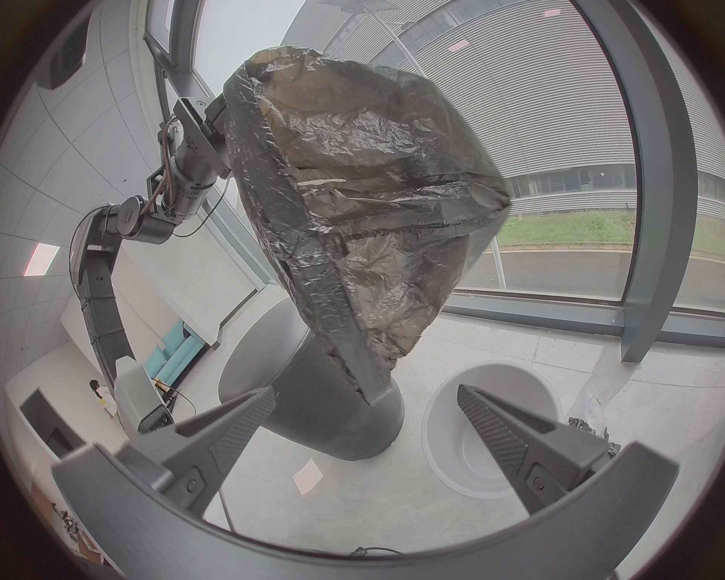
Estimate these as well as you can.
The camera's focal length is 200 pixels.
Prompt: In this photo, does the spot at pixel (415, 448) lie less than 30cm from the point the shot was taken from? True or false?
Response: False.

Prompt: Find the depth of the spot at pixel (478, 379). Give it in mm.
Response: 327mm.

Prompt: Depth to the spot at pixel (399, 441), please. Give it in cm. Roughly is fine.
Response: 48cm.

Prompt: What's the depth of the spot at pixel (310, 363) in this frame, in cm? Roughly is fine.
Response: 31cm.

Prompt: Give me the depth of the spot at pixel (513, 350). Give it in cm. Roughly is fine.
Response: 48cm.

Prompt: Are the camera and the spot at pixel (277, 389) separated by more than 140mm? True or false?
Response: True.

